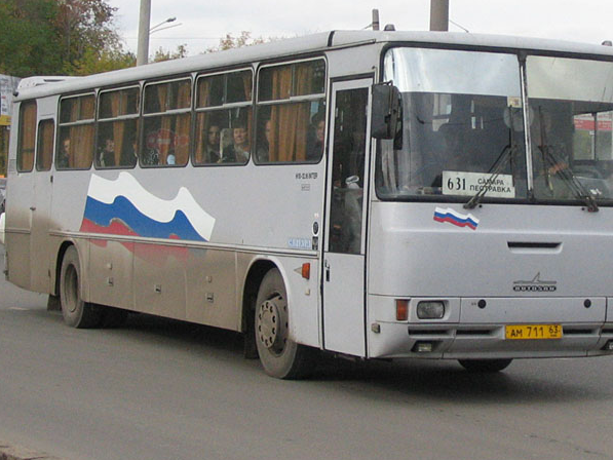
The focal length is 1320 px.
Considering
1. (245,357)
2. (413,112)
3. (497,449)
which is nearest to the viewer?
(497,449)

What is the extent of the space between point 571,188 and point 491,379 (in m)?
2.36

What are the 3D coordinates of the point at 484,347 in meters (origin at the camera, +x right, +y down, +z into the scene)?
(1.38, 0.92, 10.24)

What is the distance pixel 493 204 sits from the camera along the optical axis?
10.2m

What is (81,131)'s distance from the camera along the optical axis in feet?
53.8

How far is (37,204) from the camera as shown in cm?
1774

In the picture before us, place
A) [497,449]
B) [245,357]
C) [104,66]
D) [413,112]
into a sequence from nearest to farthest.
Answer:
[497,449], [413,112], [245,357], [104,66]

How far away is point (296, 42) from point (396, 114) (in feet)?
6.85

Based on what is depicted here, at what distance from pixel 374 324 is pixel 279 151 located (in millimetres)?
2293

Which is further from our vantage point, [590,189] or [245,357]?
[245,357]

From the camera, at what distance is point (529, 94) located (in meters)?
10.5

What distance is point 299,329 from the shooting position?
11.3m

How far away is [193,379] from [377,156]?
3031mm

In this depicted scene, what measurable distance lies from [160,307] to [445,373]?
3.22m

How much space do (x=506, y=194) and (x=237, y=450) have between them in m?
3.13

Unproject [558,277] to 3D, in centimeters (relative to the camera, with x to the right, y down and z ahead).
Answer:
(199, 38, 1036)

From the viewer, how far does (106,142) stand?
51.3ft

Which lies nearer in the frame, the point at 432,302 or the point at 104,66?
the point at 432,302

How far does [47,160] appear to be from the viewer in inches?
687

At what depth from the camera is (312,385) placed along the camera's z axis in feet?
37.6

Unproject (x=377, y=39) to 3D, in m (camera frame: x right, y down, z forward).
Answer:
(0.56, -1.51, 10.36)

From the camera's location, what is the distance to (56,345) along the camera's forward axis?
14614 millimetres

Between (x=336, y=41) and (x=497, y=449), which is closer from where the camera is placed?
(x=497, y=449)
